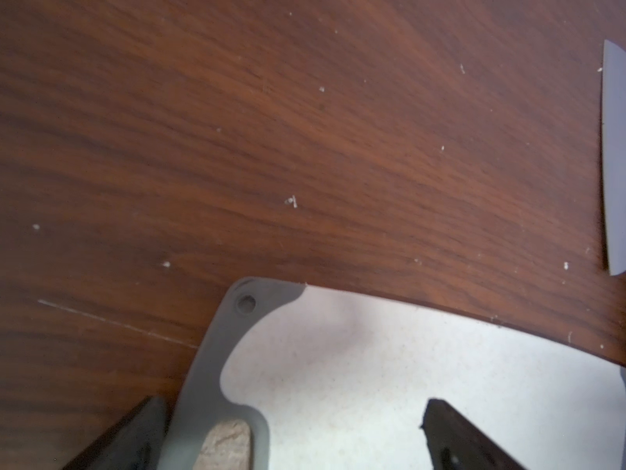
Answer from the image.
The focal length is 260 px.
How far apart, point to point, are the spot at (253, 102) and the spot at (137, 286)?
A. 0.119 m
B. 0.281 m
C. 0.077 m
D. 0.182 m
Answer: C
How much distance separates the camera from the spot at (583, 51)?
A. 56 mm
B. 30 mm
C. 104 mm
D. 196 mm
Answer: D
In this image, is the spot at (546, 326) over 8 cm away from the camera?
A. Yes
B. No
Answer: A
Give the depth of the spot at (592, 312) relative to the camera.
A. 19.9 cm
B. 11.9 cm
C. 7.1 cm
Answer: A
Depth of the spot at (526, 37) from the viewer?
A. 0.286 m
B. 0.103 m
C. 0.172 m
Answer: C
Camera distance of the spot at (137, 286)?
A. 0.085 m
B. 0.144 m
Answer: A
